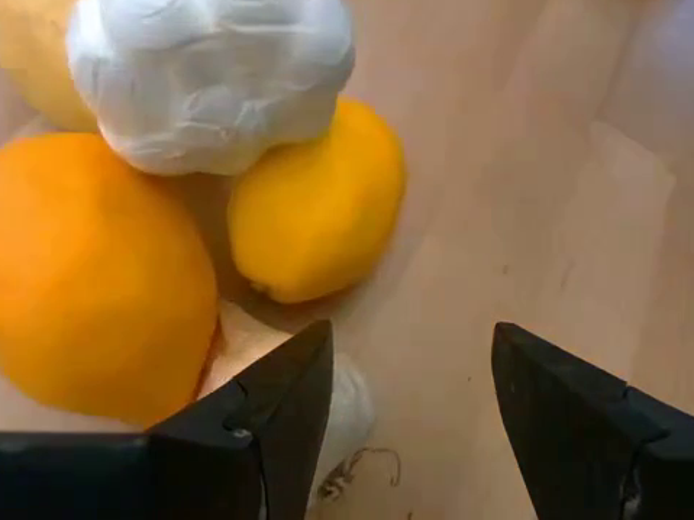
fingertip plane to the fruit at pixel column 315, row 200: 0.024 m
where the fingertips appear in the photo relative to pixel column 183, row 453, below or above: above
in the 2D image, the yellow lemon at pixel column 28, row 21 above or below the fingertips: above
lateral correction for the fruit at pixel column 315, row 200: left
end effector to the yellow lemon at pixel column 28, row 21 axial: 0.034 m
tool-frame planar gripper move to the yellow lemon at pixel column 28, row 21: 0.093 m left, 0.073 m up
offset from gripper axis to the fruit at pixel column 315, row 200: 0.021 m left, 0.029 m up
